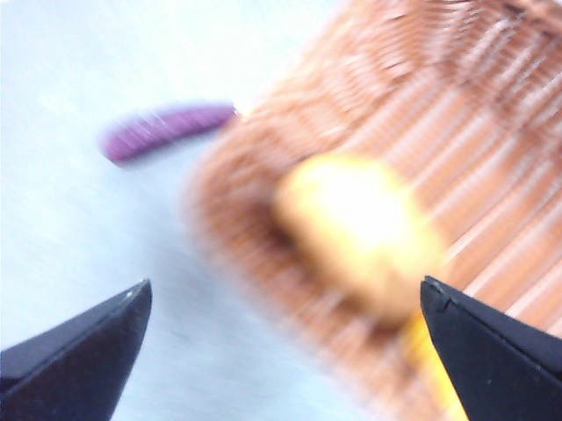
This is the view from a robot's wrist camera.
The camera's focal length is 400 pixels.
**Question:** From where this photo was taken, how far away is pixel (83, 356)?
**Answer:** Pixel (83, 356) sits about 9.1 cm away.

**Question:** What's the additional depth of pixel (43, 160) compared with pixel (511, 324)?
**Answer:** I'd say 34.6 cm.

**Question:** Work out how far pixel (39, 186) is from pixel (481, 344).
**Answer:** Close to 45.4 cm.

